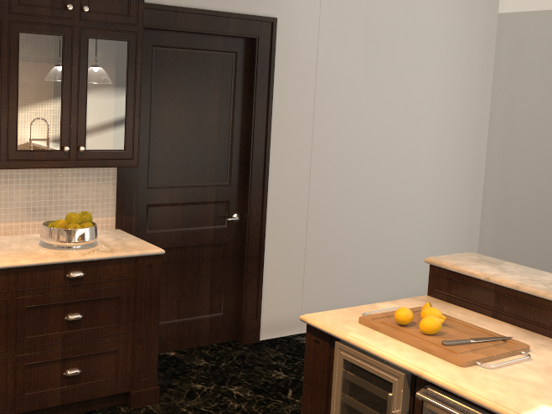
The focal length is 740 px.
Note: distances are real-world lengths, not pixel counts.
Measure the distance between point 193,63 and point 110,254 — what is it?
1.56 m

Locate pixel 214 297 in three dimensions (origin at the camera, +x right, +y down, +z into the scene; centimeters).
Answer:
(-44, 65, 531)

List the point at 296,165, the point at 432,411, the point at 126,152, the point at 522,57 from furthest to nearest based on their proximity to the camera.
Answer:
1. the point at 522,57
2. the point at 296,165
3. the point at 126,152
4. the point at 432,411

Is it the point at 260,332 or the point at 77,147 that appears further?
the point at 260,332

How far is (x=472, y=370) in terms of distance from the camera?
262 cm

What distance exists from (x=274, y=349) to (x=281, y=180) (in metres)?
1.20

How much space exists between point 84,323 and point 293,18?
258cm

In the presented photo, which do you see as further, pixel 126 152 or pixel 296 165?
pixel 296 165

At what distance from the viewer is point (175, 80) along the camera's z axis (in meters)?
4.84

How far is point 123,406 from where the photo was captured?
4.25 meters

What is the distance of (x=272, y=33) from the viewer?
5094 millimetres

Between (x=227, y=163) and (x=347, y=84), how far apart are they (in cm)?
115

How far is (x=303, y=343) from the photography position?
5497mm

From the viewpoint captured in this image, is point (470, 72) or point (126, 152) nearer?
point (126, 152)

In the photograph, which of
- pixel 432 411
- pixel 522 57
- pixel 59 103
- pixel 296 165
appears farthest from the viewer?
pixel 522 57

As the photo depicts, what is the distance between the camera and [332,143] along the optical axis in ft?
18.3

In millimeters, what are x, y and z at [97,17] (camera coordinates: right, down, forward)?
(-999, -1063, 4055)

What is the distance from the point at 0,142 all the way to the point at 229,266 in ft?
6.57

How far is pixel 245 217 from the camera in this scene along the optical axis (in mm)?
5268

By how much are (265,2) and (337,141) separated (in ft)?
3.96

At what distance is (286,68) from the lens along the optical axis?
5.23 metres

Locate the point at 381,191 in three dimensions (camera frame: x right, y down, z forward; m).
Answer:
(0.84, -0.13, 5.97)

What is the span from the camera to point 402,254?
20.4ft
